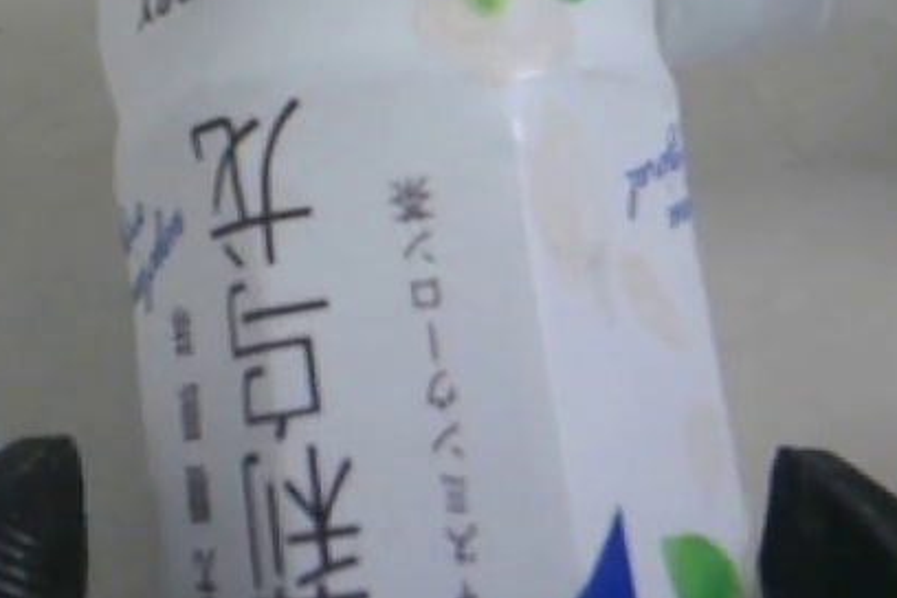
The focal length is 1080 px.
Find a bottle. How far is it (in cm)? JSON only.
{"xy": [456, 528], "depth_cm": 9.2}
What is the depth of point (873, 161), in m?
0.16
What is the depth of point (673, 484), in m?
0.10
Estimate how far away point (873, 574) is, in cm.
9.5
